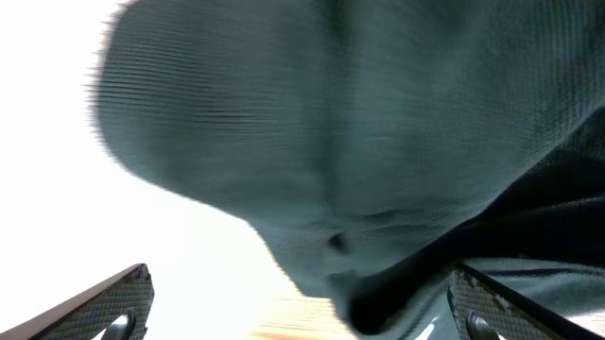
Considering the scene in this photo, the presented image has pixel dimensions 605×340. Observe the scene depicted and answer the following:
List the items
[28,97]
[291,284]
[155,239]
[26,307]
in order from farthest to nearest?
[26,307] > [291,284] > [155,239] > [28,97]

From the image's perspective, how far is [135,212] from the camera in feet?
0.512

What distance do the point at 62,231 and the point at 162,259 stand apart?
0.056m

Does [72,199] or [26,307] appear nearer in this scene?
[72,199]

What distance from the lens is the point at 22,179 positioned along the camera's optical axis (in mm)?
142

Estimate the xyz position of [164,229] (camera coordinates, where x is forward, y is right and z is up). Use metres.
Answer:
(0.166, -0.076, -0.032)

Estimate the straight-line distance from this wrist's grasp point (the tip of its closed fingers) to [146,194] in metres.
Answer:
0.092

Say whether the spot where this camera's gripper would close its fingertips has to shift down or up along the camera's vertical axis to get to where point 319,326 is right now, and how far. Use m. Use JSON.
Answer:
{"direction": "down", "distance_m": 0.097}

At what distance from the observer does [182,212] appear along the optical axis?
0.154 meters

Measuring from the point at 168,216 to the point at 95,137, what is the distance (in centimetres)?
5.3

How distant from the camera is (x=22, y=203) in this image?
0.510 ft

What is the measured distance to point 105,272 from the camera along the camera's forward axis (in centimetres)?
20.5

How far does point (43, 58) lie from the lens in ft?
0.325

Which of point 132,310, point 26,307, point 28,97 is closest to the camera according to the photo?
point 132,310

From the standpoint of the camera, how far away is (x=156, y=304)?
241 millimetres

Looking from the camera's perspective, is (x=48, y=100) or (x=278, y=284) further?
(x=278, y=284)

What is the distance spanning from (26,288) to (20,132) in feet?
0.585

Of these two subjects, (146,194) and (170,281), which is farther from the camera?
(170,281)

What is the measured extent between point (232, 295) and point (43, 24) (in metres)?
0.189

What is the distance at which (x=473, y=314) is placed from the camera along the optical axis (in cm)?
8.3

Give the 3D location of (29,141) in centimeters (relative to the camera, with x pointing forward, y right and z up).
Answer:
(12.5, -11.2, 1.2)

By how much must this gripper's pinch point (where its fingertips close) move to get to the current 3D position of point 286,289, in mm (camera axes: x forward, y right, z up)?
(114, -10, -48)

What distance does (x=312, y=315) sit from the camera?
9.53 inches

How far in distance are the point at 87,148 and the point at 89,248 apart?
0.091m

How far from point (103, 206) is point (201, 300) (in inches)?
4.50

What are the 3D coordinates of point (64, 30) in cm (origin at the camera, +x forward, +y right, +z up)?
(9.3, -7.3, 4.3)
